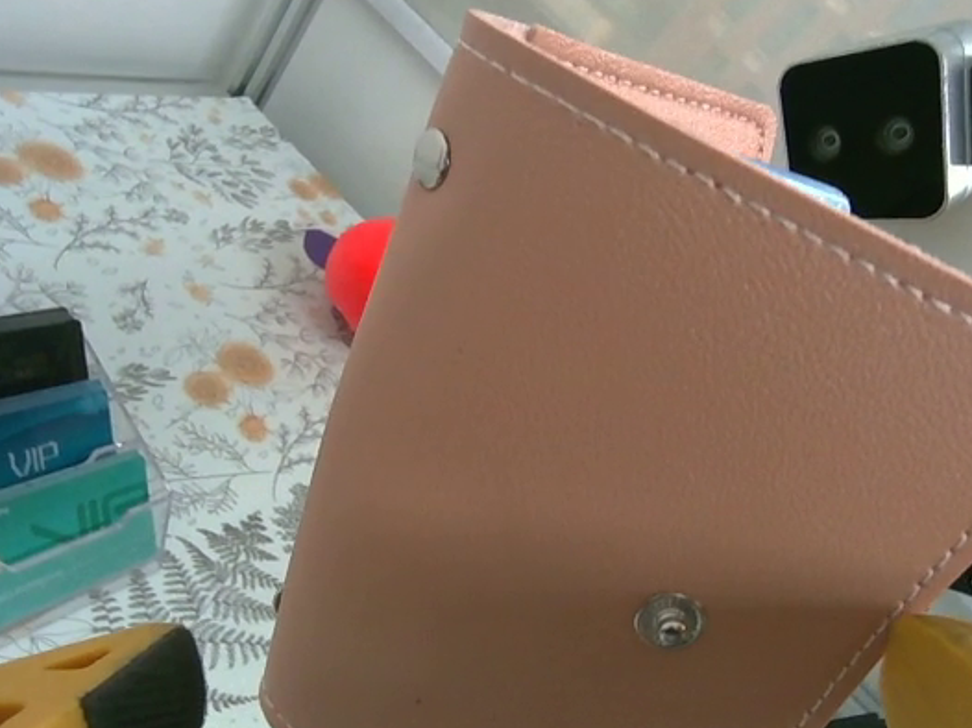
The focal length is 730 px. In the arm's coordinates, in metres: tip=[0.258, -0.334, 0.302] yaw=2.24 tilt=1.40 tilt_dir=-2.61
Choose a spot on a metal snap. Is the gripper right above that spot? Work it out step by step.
Metal snap: at (669, 621)
Spot straight below the gripper: (482, 699)
Offset right in the picture: about 0.012 m
Offset up in the picture: about 0.004 m
Picture right, in the arm's axes = (cos(yaw), sin(yaw)) = (cos(2.24), sin(2.24)) = (-0.620, 0.784)
Picture up, in the arm's axes = (-sin(yaw), cos(yaw)) = (-0.784, -0.620)
Move = offset right * picture right + offset up * picture up = 0.012 * (-0.620, 0.784) + 0.004 * (-0.784, -0.620) = (-0.011, 0.007) m
Target = tip + move = (0.258, -0.334) + (-0.011, 0.007) = (0.247, -0.327) m
Length of the move = sqrt((-0.011)^2 + 0.007^2) = 0.013 m
Lined up (within 0.02 m)? 0.013 < 0.02, so yes
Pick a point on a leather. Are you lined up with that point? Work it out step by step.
Leather: at (640, 372)
Spot straight below the gripper: (482, 699)
Offset right in the picture: about -0.011 m, after correcting for the viewing angle (in raw pixels, the point is right of the landing spot)
Offset up in the picture: about 0.015 m
Picture right, in the arm's axes = (cos(yaw), sin(yaw)) = (cos(2.24), sin(2.24)) = (-0.620, 0.784)
Picture up, in the arm's axes = (-sin(yaw), cos(yaw)) = (-0.784, -0.620)
Move = offset right * picture right + offset up * picture up = -0.011 * (-0.620, 0.784) + 0.015 * (-0.784, -0.620) = (-0.005, -0.018) m
Target = tip + move = (0.258, -0.334) + (-0.005, -0.018) = (0.253, -0.352) m
Length of the move = sqrt((-0.005)^2 + (-0.018)^2) = 0.019 m
Lined up (within 0.02 m)? 0.019 < 0.02, so yes
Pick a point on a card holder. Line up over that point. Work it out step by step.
Card holder: at (48, 538)
Spot straight below the gripper: (482, 699)
Offset right in the picture: about -0.075 m
Offset up in the picture: about 0.158 m
Picture right, in the arm's axes = (cos(yaw), sin(yaw)) = (cos(2.24), sin(2.24)) = (-0.620, 0.784)
Picture up, in the arm's axes = (-sin(yaw), cos(yaw)) = (-0.784, -0.620)
Move = offset right * picture right + offset up * picture up = -0.075 * (-0.620, 0.784) + 0.158 * (-0.784, -0.620) = (-0.077, -0.157) m
Target = tip + move = (0.258, -0.334) + (-0.077, -0.157) = (0.181, -0.491) m
Length of the move = sqrt((-0.077)^2 + (-0.157)^2) = 0.175 m
Already lined up (within 0.02 m)? 0.175 >= 0.02, so no
